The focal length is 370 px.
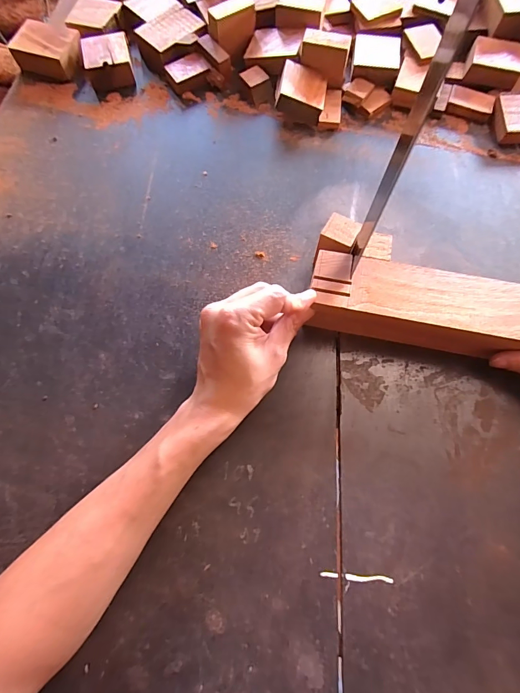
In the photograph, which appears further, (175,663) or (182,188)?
(182,188)

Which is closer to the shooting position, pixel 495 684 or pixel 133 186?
pixel 495 684

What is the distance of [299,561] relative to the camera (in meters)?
0.309

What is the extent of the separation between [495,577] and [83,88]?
0.692 m

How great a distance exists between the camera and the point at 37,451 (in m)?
0.336

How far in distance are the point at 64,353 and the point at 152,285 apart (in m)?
0.109

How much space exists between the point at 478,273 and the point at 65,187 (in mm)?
469

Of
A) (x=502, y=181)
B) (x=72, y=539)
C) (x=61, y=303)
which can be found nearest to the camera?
(x=72, y=539)

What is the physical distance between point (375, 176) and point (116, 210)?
0.303 metres

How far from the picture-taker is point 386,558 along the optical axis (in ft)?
1.018

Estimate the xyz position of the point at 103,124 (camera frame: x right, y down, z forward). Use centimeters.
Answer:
(-19.4, -27.6, 46.2)

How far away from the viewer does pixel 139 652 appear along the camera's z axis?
28.7 cm

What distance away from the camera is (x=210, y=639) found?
0.957 feet

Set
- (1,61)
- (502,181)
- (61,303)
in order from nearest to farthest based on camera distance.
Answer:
(61,303) < (502,181) < (1,61)

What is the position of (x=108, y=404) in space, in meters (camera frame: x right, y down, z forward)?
(-0.143, 0.055, 0.351)

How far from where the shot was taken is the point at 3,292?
1.266ft

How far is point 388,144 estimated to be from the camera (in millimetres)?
451

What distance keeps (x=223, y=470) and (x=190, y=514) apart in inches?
1.77

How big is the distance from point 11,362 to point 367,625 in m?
0.390

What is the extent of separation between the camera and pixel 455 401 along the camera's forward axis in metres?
0.352

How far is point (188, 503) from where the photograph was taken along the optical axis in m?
0.322

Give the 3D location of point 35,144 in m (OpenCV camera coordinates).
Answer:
(-0.271, -0.244, 0.450)

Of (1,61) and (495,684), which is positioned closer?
(495,684)
